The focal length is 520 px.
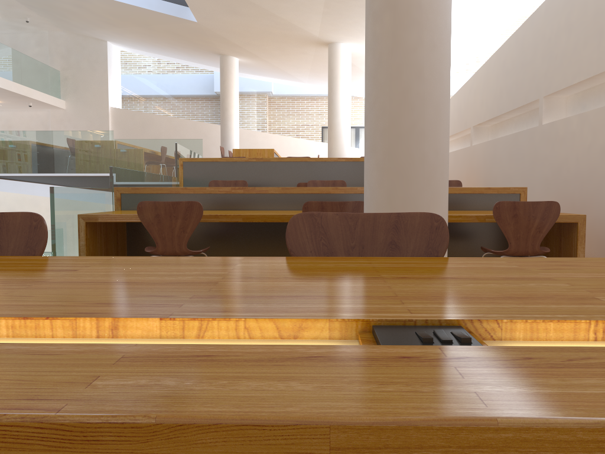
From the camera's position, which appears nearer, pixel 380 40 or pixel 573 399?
pixel 573 399

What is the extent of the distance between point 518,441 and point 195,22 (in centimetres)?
996

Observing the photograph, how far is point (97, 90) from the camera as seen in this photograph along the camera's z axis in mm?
13692

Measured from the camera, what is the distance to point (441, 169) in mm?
2544

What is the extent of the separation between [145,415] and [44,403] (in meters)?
0.07

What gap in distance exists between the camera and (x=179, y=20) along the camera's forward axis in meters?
9.51

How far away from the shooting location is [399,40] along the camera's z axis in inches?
97.2

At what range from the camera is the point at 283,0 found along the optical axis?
745cm

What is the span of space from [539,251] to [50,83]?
13254 mm

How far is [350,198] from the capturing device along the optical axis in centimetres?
405

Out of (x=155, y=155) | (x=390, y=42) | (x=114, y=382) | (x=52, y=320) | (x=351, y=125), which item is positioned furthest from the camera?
(x=351, y=125)

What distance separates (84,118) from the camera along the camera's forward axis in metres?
13.7

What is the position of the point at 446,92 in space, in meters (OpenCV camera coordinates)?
(0.70, -0.65, 2.55)

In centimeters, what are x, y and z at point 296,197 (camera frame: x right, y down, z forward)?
(-5, -23, 406)

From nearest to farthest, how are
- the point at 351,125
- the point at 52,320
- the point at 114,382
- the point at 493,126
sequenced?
the point at 114,382 < the point at 52,320 < the point at 493,126 < the point at 351,125

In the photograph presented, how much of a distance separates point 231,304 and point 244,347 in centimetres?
17

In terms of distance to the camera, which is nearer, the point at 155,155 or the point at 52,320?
the point at 52,320

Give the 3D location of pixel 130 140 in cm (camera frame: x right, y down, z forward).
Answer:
(-309, -155, 942)

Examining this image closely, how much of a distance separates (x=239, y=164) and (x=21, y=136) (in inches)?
198

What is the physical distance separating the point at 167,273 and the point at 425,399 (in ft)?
1.91

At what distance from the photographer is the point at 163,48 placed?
1285 centimetres

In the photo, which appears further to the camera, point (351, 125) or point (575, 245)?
point (351, 125)

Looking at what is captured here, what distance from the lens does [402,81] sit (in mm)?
2476
